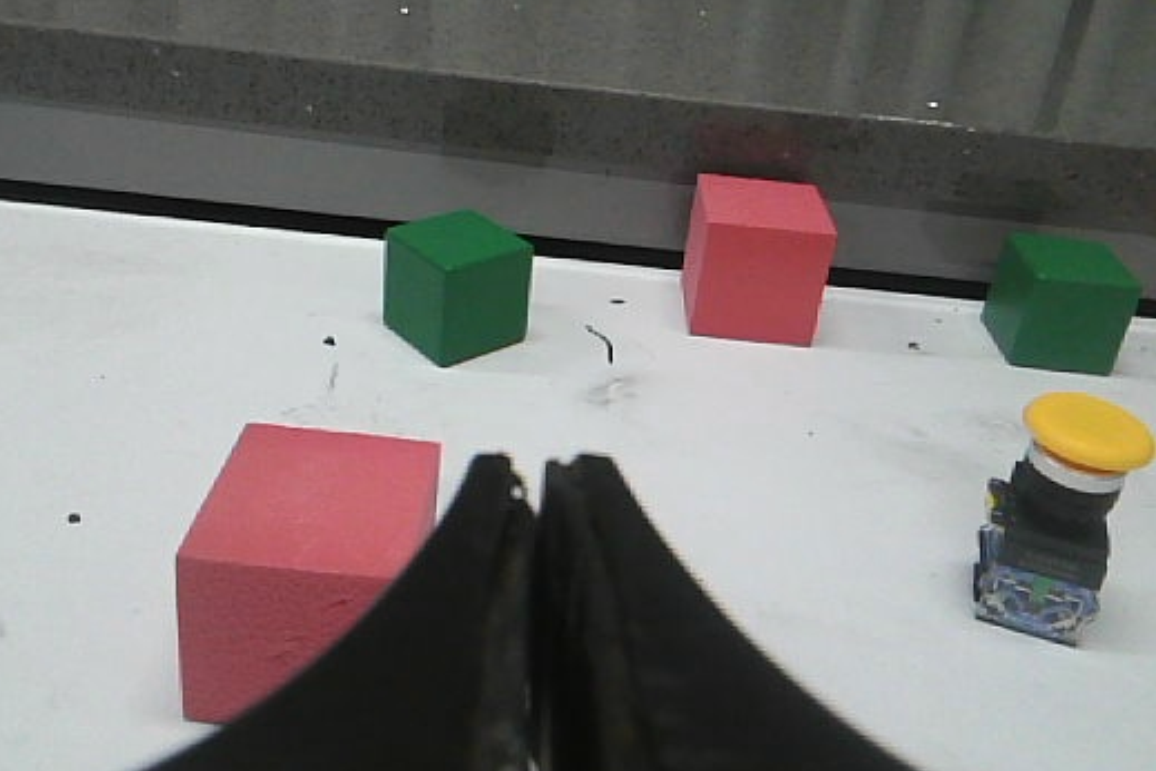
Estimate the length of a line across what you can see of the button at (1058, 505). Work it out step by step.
Real size ≈ 8.1 cm
Endpoints: (1013, 629), (1097, 399)
Size in pixels = √((1097 − 1013)² + (629 − 399)²) = 245 px
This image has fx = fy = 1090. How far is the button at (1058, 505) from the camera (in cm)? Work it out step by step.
Depth = focal length × real size / size in pixels = 1090 × 8.1 / 245 = 36.0 cm
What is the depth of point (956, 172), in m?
0.557
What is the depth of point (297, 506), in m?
0.291
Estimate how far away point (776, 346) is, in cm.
52.4
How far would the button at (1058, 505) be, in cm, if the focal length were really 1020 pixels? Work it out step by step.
Depth = focal length × real size / size in pixels = 1020 × 8.1 / 245 = 33.7 cm
